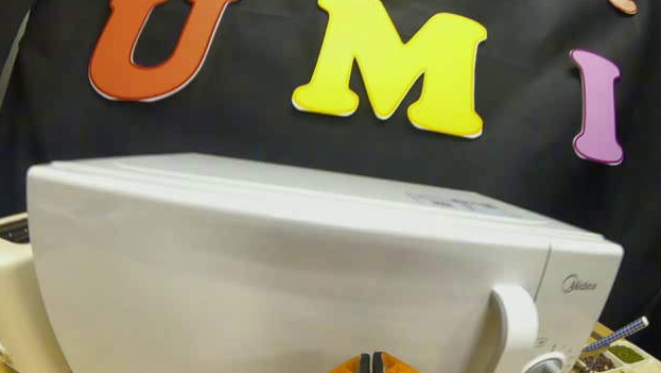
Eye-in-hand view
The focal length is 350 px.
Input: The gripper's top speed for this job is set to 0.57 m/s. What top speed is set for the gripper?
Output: The gripper's top speed is set to 0.57 m/s.
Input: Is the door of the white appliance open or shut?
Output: It is shut.
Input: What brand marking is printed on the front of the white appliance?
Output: Midea
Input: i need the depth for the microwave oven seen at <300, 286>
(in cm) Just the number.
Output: 14.4
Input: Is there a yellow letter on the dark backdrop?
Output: Yes, there is.
